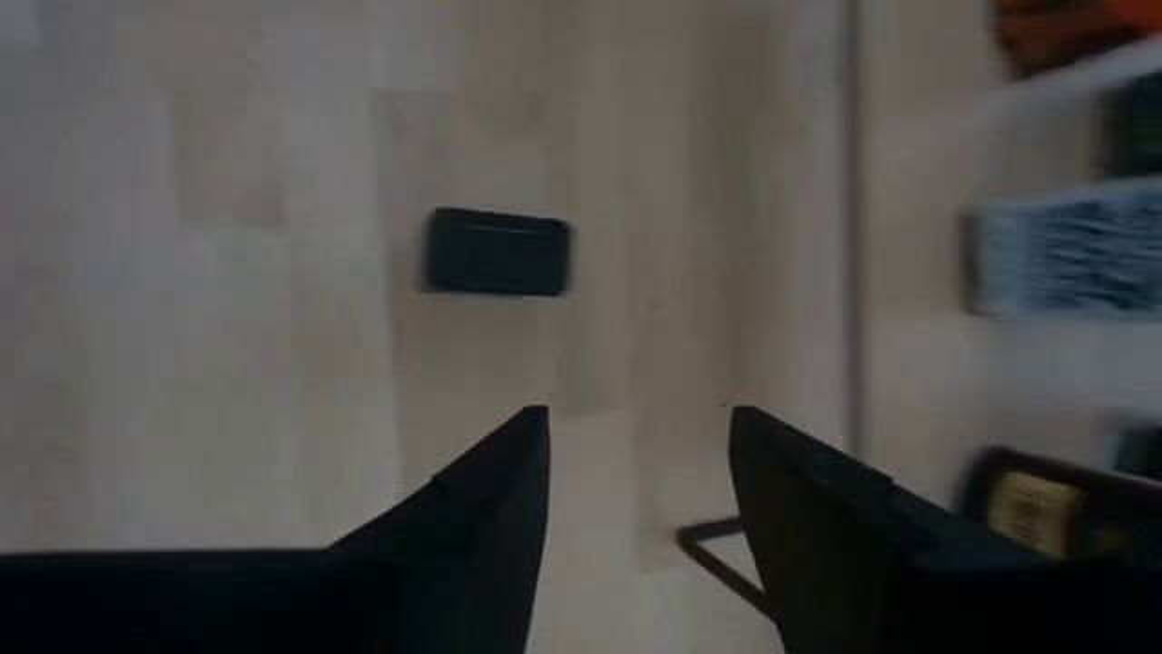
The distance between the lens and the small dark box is twenty-three centimetres.
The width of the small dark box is three centimetres.
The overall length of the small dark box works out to six centimetres.
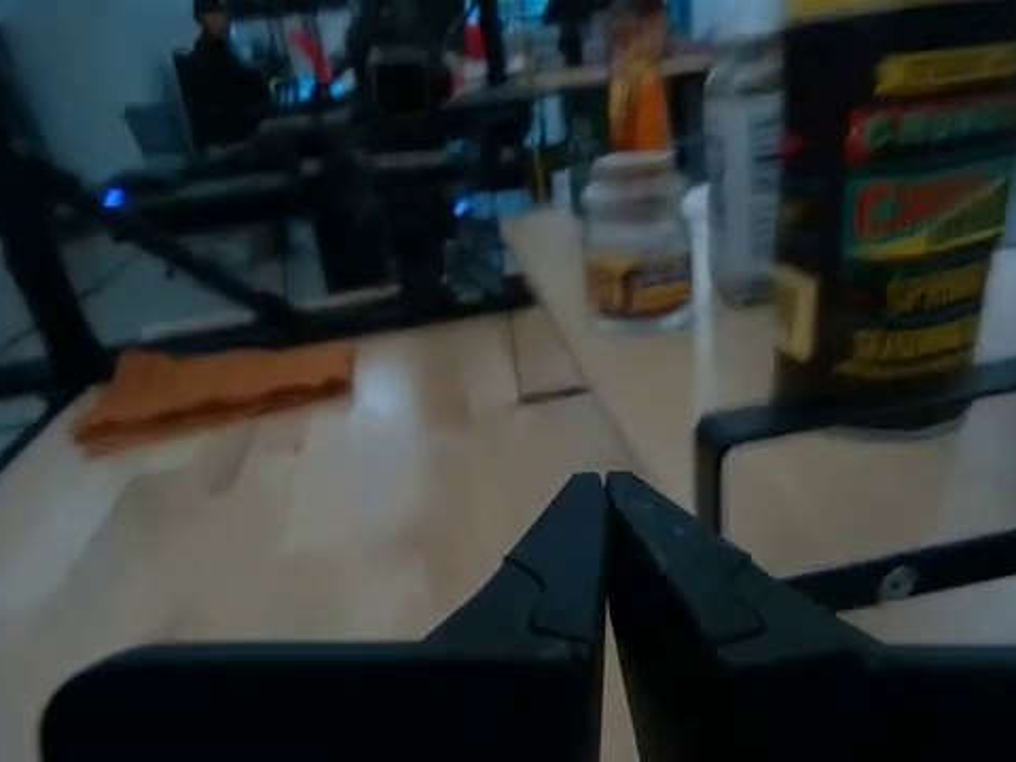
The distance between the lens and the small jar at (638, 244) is twenty-five centimetres.
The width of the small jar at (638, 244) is four centimetres.
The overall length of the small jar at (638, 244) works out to six centimetres.
